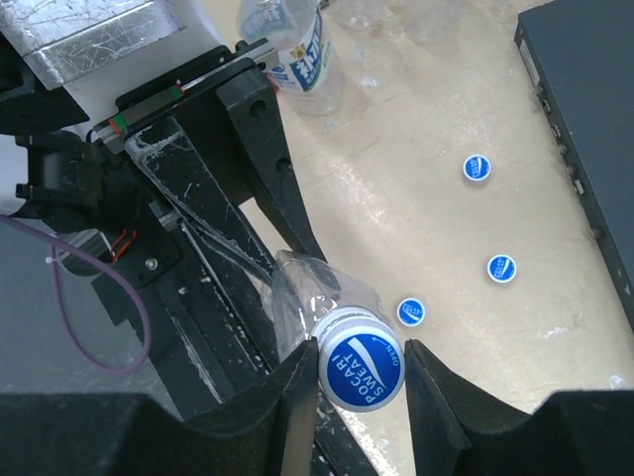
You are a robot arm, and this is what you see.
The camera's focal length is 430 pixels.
Q1. Should the end effector go left or right so it's aligned with the labelled bottle at column 303, row 45?
A1. left

Q2. Work out how far the labelled bottle at column 303, row 45 is from the camera's viewpoint. Give it in inches. Leave out the unit.
A2. 15.0

